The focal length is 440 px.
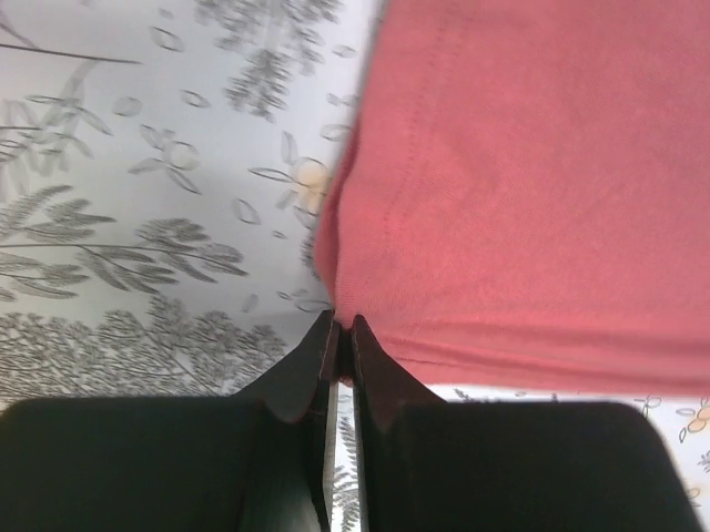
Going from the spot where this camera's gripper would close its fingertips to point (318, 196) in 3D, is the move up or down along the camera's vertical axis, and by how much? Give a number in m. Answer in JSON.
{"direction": "up", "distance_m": 0.040}

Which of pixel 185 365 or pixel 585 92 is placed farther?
pixel 185 365

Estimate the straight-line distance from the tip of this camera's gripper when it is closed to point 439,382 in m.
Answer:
0.05

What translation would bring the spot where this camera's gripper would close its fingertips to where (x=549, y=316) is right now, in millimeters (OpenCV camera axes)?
(75, -1, 6)

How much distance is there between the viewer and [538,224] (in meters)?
0.14

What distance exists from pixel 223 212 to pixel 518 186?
0.09m

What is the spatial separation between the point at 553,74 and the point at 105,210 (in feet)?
0.44

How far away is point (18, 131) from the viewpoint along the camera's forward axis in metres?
0.12

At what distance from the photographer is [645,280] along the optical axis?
155 millimetres

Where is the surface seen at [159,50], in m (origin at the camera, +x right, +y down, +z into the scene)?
(-0.048, -0.057, 0.111)

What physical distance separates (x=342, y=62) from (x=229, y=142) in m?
0.04

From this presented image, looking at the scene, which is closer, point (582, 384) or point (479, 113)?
point (479, 113)

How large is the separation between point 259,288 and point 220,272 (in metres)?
0.01

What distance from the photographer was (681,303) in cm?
16.1

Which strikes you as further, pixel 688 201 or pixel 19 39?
pixel 688 201

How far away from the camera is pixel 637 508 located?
0.03m

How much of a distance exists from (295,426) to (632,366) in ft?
0.55

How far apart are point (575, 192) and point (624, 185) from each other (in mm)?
16

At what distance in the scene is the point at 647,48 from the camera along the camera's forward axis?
121 mm

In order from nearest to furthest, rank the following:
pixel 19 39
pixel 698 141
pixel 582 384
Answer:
pixel 19 39 → pixel 698 141 → pixel 582 384

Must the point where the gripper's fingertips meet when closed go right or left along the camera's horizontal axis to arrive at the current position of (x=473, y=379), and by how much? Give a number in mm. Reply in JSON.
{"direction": "right", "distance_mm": 50}

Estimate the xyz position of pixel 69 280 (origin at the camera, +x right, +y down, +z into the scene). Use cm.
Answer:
(-8.6, 0.3, 13.4)

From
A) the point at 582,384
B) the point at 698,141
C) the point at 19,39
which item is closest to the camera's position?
the point at 19,39

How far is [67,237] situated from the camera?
0.421ft

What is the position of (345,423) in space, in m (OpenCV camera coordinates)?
(0.000, 0.061, 0.172)

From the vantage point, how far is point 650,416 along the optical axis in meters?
0.03

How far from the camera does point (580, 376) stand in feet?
0.57
